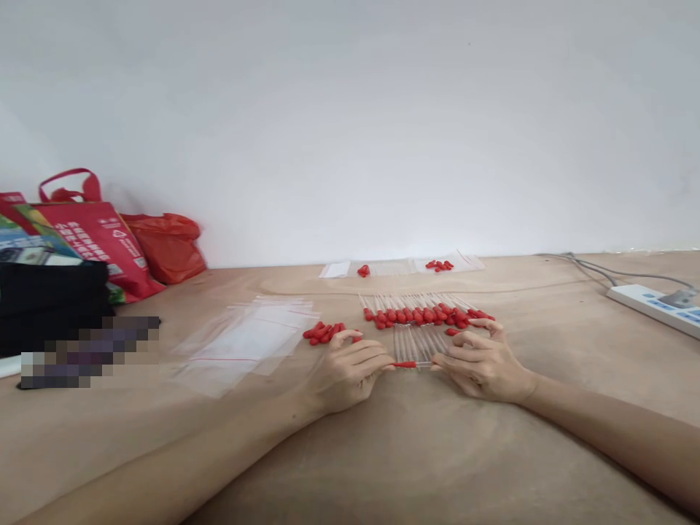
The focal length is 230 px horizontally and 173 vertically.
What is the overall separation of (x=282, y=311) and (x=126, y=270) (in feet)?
1.249

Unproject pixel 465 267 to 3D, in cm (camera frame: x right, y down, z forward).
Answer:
(30.3, 1.9, 55.9)

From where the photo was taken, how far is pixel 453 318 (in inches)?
14.30

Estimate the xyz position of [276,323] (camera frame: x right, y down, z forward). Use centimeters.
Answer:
(-12.3, 14.4, 43.6)

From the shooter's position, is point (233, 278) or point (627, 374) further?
point (233, 278)

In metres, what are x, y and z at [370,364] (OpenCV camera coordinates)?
(0.024, 0.148, 0.251)

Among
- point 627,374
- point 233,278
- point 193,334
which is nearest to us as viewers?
point 627,374

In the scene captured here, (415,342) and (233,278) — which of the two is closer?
(415,342)

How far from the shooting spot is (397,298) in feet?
1.519

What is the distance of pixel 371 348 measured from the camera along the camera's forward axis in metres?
0.273

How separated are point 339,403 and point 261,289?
0.406 metres

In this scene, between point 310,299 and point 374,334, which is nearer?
point 374,334

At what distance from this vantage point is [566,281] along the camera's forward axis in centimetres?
44.6

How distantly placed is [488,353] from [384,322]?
181 mm

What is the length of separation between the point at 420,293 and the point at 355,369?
274 mm

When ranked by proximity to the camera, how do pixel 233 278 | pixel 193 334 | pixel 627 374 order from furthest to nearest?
1. pixel 233 278
2. pixel 193 334
3. pixel 627 374

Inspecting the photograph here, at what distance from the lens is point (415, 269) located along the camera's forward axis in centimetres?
58.8

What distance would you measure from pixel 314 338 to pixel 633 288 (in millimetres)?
613

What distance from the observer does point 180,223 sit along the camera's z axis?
25.93 inches

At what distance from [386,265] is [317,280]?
0.194 m

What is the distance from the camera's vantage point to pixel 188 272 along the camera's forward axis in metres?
0.717

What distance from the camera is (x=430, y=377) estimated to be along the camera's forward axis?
0.281 metres

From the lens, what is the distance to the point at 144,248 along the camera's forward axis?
631 millimetres
